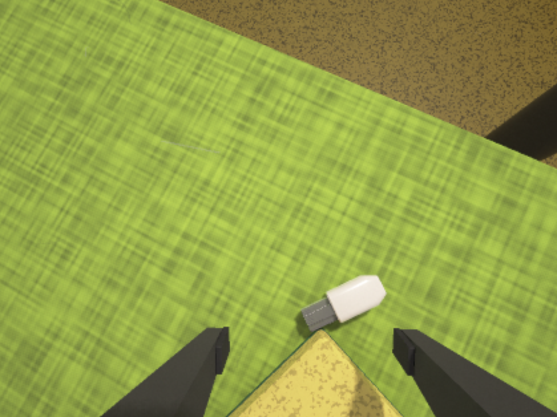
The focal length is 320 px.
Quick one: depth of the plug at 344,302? About 153 millimeters from the camera.
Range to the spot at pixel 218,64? Its depth is about 200 millimeters.
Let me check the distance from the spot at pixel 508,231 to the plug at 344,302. ~96 millimeters
